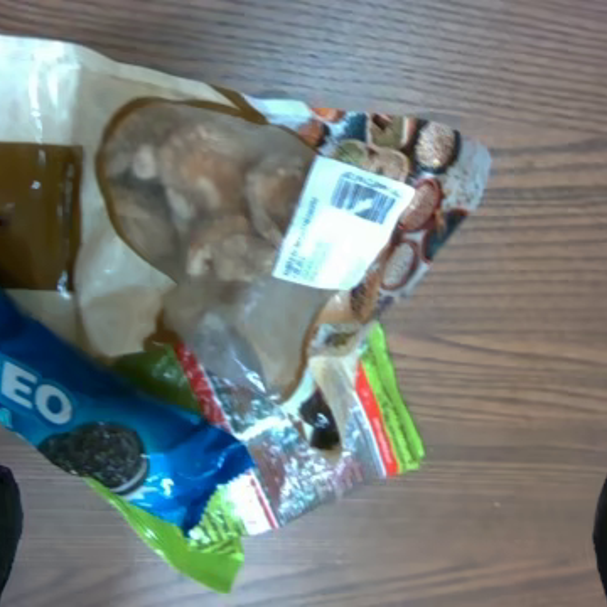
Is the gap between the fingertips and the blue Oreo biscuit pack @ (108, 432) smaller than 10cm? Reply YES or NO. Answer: NO
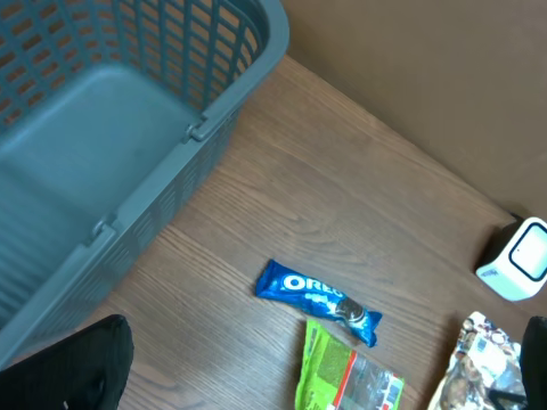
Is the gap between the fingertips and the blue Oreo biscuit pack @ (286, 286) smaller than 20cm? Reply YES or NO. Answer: NO
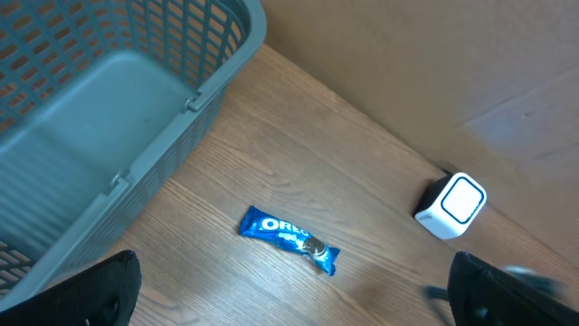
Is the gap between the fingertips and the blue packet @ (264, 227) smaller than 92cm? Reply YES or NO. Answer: YES
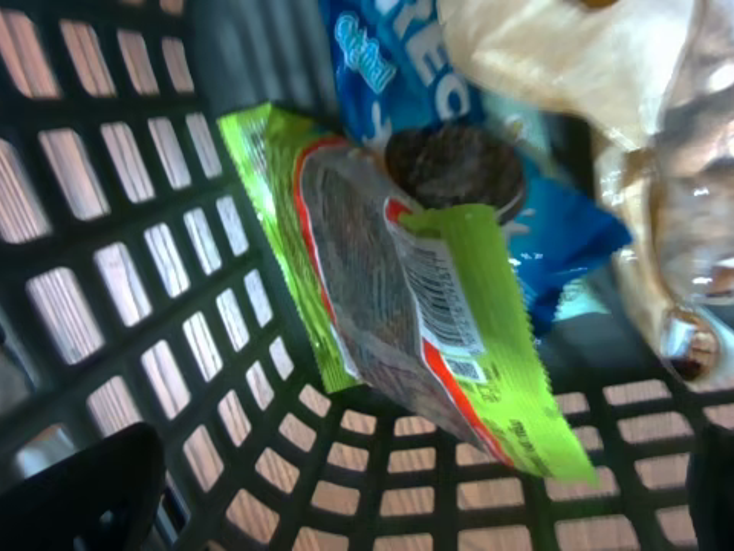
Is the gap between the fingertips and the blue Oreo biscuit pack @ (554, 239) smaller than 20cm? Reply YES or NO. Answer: YES
